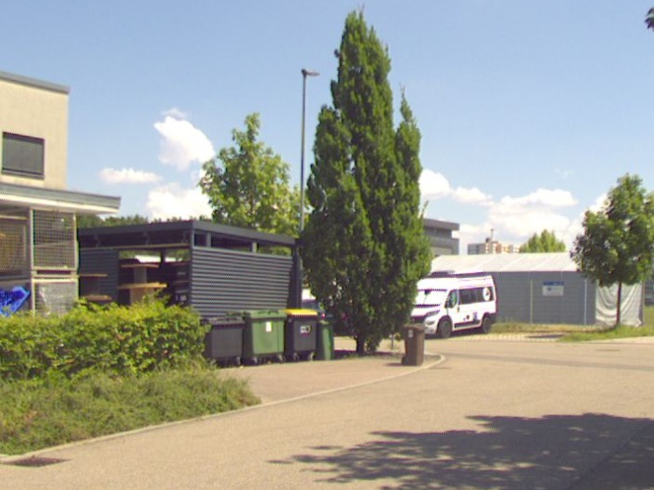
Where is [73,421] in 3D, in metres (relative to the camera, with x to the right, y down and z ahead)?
(-2.99, 2.02, 11.46)

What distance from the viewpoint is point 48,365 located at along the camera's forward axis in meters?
13.2

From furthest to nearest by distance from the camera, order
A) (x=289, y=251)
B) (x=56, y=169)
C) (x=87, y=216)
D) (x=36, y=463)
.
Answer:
(x=56, y=169) → (x=87, y=216) → (x=289, y=251) → (x=36, y=463)

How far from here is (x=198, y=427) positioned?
41.2 ft

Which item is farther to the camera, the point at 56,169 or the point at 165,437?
the point at 56,169

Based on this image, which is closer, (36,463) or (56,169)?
(36,463)

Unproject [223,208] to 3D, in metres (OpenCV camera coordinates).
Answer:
(-3.55, -1.20, 33.61)

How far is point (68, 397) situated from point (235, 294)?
13.1 metres

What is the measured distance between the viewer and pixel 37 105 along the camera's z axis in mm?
33130

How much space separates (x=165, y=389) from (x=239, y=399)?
147 cm

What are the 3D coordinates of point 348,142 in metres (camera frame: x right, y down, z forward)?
(0.56, -2.68, 26.69)

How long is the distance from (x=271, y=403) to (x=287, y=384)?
4.06m

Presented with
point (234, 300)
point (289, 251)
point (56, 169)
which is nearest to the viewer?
point (234, 300)

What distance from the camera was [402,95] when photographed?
88.6 feet

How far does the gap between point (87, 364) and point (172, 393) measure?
4.12 ft

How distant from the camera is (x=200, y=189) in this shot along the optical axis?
34888mm

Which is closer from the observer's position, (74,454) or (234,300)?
(74,454)

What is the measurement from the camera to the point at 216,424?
1292 cm

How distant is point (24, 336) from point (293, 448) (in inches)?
170

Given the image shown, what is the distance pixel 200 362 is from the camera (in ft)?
49.4

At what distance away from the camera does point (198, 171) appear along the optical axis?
34437 mm

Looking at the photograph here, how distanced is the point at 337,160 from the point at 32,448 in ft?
56.3

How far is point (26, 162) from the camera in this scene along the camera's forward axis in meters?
32.7
